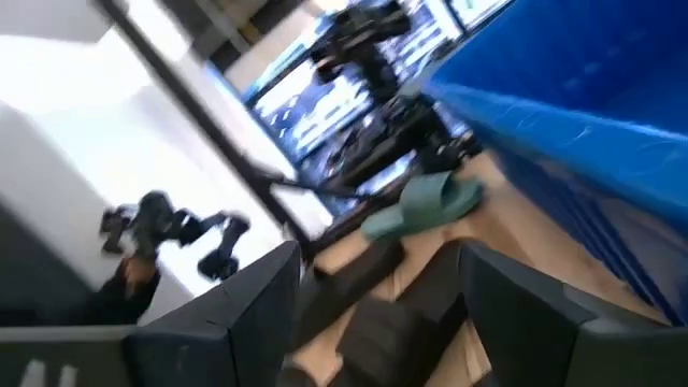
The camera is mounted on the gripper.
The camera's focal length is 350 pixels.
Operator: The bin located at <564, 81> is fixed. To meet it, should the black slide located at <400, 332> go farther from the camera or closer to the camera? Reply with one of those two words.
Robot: Farther
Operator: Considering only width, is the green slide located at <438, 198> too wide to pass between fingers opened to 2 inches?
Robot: Yes
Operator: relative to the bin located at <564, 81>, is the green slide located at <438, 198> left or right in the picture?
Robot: Left
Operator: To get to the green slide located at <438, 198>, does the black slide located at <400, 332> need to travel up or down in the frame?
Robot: Up
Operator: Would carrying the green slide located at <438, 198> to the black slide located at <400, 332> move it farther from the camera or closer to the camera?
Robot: Closer
